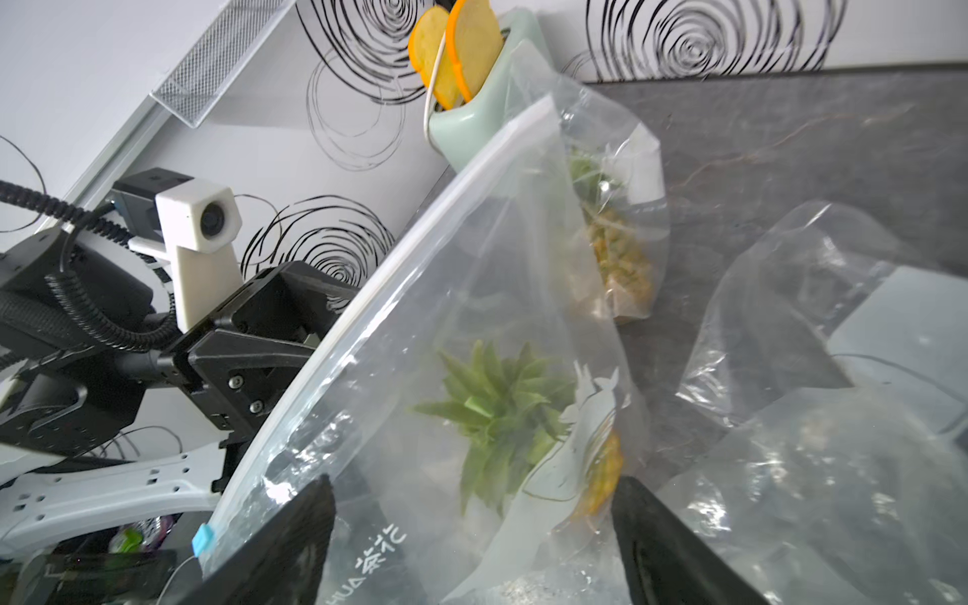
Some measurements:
Q1. To point the jaws dead-on at the bag near (613, 147), how much should they move horizontally and vertically in the end effector's frame?
A. 13.3 cm to the right, 6.5 cm down
B. 13.3 cm to the left, 6.5 cm down
C. 13.3 cm to the right, 6.5 cm up
D. 13.3 cm to the left, 6.5 cm up
A1. C. 13.3 cm to the right, 6.5 cm up

Q2. How far must the end effector move forward until its tips are level with the bag near (613, 147)?
A. 19.3 cm
B. 29.7 cm
A2. B. 29.7 cm

